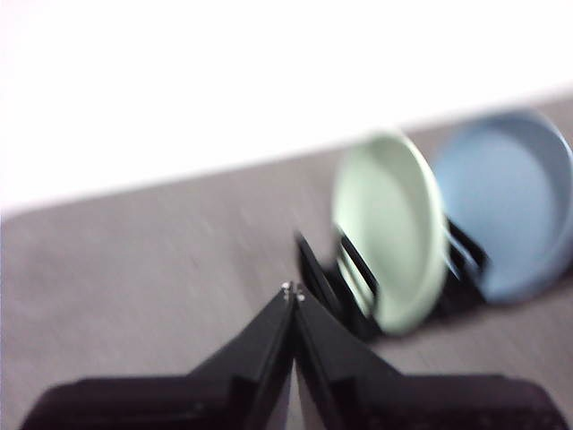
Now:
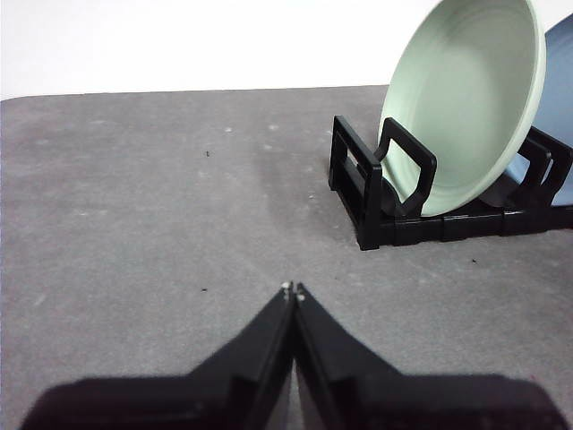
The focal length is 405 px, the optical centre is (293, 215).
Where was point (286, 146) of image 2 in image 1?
[261, 241]
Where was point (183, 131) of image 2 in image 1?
[170, 236]
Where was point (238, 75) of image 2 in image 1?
[210, 159]
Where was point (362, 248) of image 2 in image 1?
hidden
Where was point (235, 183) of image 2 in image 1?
[221, 296]
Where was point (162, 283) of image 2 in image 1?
hidden
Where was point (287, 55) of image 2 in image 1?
[252, 135]
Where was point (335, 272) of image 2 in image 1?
hidden
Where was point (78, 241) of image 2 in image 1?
hidden
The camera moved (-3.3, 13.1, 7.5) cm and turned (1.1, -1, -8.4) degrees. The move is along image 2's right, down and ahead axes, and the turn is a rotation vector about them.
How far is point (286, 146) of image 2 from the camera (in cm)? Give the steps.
In image 1: (261, 241)
Lens distortion: small
With the camera's turn undone = (261, 241) rotated by (-1.1, 1, 8.4) degrees = (264, 244)
Parallax in y = 244 - 146 = 98 px
Pixels from centre = 244 - 215 = 29 px
Depth = (focal length · move down - pixels from centre · move ahead) / parallax = (405 · 13.1 - 29 · 7.5) / 98 = (5305.5 - 217.5) / 98 = 5088 / 98 = 51.9 cm
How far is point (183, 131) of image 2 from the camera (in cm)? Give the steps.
In image 1: (170, 236)
Lens distortion: small
With the camera's turn undone = (170, 236) rotated by (-1.1, 1, 8.4) degrees = (175, 226)
Parallax in y = 226 - 131 = 95 px
Pixels from centre = 226 - 215 = 11 px
Depth = (focal length · move down - pixels from centre · move ahead) / parallax = (405 · 13.1 - 11 · 7.5) / 95 = (5305.5 - 82.5) / 95 = 5223 / 95 = 55.0 cm
